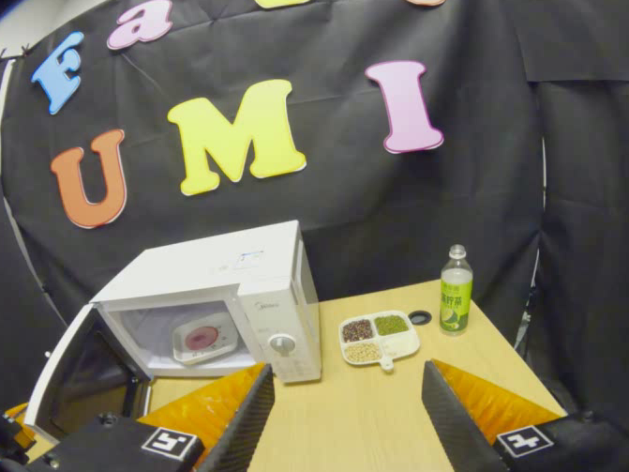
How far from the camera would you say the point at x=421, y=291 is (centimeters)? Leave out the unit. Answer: 74.1
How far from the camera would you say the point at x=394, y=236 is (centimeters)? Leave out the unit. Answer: 86.8
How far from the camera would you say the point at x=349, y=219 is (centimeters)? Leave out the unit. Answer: 84.8
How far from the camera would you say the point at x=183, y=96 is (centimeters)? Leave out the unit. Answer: 70.7
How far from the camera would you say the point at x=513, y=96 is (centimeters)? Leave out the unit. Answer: 69.7
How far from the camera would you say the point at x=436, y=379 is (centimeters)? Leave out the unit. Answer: 10.8
